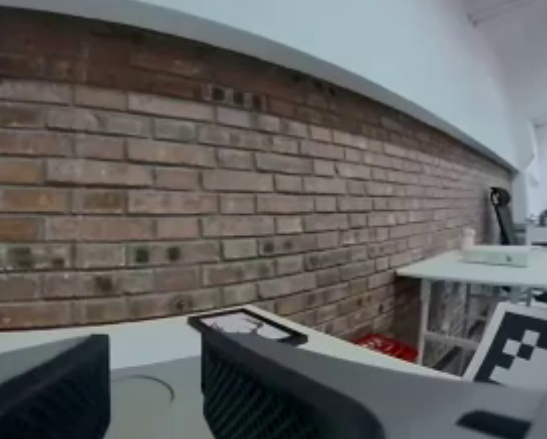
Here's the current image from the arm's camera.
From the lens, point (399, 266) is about 1.410 m away.
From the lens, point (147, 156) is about 0.624 m away.
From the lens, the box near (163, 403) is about 0.273 m away.
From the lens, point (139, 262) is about 0.610 m away.
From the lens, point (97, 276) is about 0.545 m away.
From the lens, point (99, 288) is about 0.548 m away.
